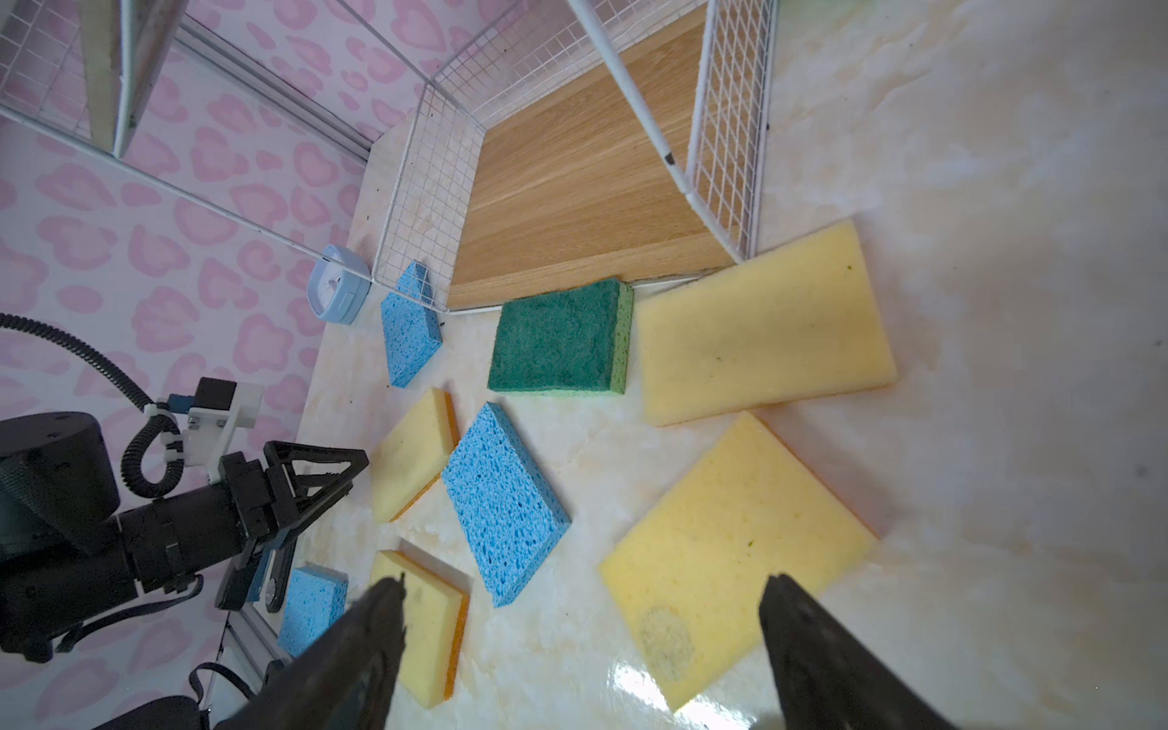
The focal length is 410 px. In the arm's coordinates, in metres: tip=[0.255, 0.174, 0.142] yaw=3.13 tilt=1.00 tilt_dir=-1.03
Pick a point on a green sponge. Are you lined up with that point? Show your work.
Green sponge: pixel (561, 336)
Going straight down, the gripper lands at: (748, 564)
Gap right in the image ~ -0.112 m
Gap up in the image ~ 0.130 m
Image right, in the arm's axes = (cos(yaw), sin(yaw)) = (cos(3.13), sin(3.13)) = (-1.000, 0.012)
Image up, in the arm's axes = (-sin(yaw), cos(yaw)) = (-0.012, -1.000)
Move = gap right * image right + gap up * image up = -0.112 * (-1.000, 0.012) + 0.130 * (-0.012, -1.000) = (0.110, -0.131) m
Target = tip + move = (0.255, 0.174) + (0.110, -0.131) = (0.365, 0.043) m
Length of the move = sqrt(0.110**2 + (-0.131)**2) = 0.171 m
Lined up (within 0.02 m)? 0.171 >= 0.02, so no
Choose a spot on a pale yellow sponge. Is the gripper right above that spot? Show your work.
Pale yellow sponge: pixel (748, 521)
Going straight down, the gripper lands at: (748, 564)
Gap right in the image ~ 0.002 m
Gap up in the image ~ 0.017 m
Image right, in the arm's axes = (cos(yaw), sin(yaw)) = (cos(3.13), sin(3.13)) = (-1.000, 0.012)
Image up, in the arm's axes = (-sin(yaw), cos(yaw)) = (-0.012, -1.000)
Move = gap right * image right + gap up * image up = 0.002 * (-1.000, 0.012) + 0.017 * (-0.012, -1.000) = (-0.002, -0.017) m
Target = tip + move = (0.255, 0.174) + (-0.002, -0.017) = (0.253, 0.157) m
Length of the move = sqrt((-0.002)**2 + (-0.017)**2) = 0.017 m
Lined up (within 0.02 m)? 0.017 < 0.02, so yes
